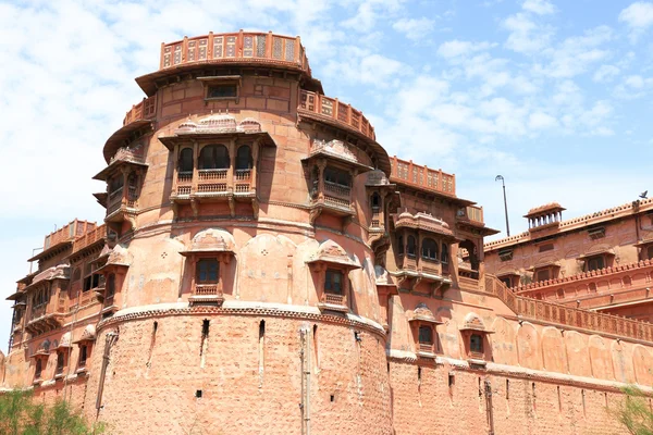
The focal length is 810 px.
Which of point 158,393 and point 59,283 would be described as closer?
point 158,393

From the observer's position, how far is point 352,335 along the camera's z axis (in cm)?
2803

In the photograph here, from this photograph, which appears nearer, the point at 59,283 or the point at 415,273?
the point at 415,273

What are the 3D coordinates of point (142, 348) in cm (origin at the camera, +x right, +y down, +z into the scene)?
(-610, 434, 2669)

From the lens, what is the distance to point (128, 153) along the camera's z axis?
98.1 feet

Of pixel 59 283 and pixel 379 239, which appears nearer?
pixel 379 239

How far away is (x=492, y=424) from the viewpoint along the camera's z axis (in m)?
36.5

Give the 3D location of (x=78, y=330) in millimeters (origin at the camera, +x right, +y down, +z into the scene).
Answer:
(-12185, 5543, 39688)

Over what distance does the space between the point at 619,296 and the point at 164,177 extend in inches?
1208

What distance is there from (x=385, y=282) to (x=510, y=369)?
9.69 meters

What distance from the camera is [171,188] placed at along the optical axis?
28.5 m

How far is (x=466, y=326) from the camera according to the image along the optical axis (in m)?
37.0

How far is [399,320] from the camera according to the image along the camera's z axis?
3484 cm

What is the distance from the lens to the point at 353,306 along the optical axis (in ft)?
94.6

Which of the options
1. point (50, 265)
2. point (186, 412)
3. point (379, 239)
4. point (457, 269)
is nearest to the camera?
point (186, 412)

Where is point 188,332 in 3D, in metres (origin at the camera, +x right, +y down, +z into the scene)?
(-4.46, 3.72, 26.14)

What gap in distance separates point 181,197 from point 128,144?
5.26 metres

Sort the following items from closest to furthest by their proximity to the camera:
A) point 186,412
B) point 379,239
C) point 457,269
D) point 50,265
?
1. point 186,412
2. point 379,239
3. point 457,269
4. point 50,265

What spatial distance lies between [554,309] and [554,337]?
5.39 ft

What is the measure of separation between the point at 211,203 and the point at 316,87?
652 cm

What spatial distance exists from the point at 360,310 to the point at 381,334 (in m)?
1.59

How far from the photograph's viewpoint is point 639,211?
1976 inches

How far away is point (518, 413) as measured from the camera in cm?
3781
